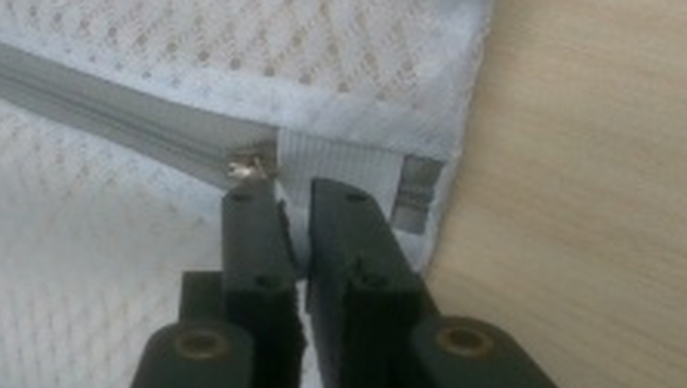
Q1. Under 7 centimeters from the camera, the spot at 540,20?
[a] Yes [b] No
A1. [b]

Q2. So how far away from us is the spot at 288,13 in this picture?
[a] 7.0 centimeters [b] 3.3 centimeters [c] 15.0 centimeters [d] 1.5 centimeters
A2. [c]

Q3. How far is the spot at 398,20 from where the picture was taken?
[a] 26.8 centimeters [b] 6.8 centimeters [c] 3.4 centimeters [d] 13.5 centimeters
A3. [d]

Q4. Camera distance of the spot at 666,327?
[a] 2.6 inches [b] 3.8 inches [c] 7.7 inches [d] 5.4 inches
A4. [d]

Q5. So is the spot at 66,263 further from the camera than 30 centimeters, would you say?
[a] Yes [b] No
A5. [b]

